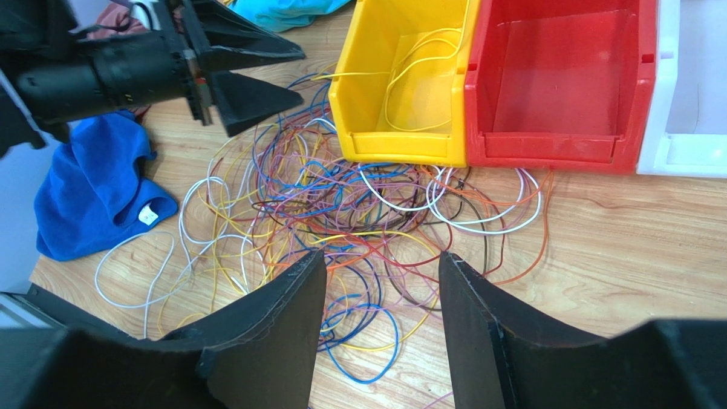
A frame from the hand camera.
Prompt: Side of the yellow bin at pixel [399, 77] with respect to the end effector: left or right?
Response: right

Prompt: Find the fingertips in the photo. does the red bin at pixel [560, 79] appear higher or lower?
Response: higher

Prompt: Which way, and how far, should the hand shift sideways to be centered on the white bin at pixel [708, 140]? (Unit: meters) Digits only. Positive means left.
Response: -0.208

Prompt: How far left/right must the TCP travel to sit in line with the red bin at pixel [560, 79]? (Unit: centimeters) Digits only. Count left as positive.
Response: -15.9

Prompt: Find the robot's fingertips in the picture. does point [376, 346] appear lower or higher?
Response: lower

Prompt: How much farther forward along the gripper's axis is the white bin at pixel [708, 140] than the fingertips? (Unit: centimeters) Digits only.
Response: 11.2

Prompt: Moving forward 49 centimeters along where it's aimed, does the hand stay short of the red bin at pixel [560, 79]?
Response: no

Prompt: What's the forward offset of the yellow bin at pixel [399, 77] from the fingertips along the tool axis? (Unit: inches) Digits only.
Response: 11.8

